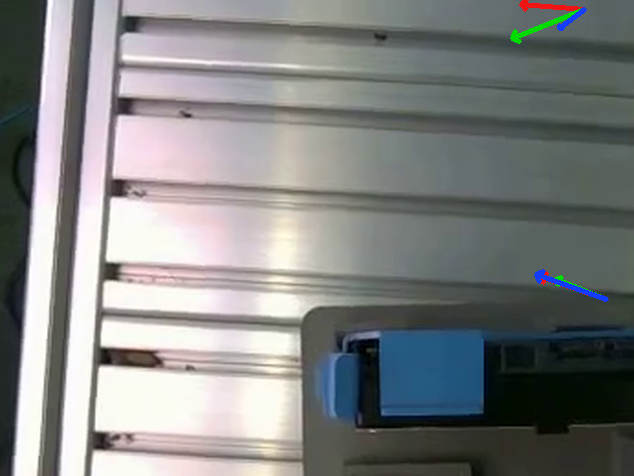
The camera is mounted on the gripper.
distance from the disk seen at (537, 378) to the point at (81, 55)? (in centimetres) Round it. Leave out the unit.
28
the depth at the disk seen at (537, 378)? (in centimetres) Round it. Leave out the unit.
18
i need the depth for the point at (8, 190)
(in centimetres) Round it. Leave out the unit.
125
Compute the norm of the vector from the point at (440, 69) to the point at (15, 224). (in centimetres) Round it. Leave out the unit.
104
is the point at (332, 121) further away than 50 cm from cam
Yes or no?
no
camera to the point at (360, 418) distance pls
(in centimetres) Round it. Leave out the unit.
18
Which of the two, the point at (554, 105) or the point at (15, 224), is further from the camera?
point at (15, 224)
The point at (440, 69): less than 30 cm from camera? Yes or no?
no
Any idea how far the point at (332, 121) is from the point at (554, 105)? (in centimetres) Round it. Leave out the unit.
11
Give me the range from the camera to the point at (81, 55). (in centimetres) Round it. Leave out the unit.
37
